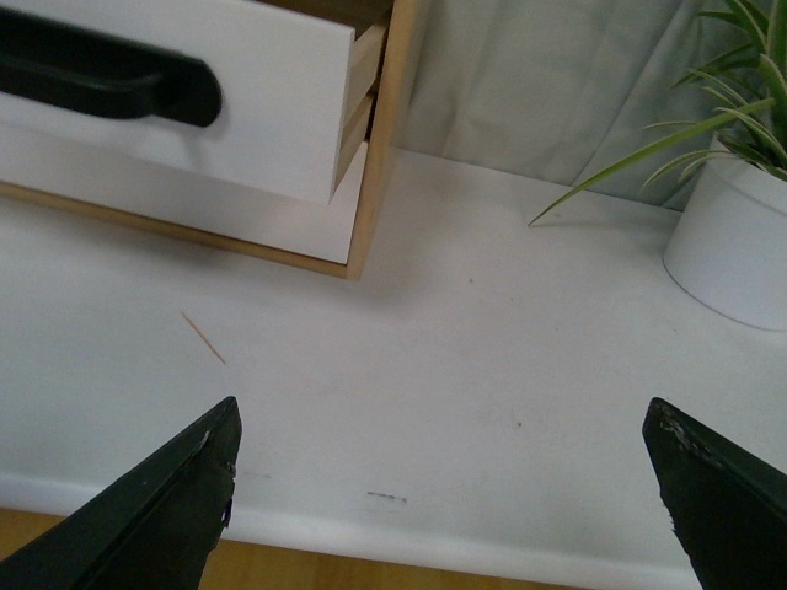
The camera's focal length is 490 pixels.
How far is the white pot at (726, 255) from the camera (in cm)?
45.5
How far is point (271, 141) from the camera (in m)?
0.22
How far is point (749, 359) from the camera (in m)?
0.42
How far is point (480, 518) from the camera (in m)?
0.26
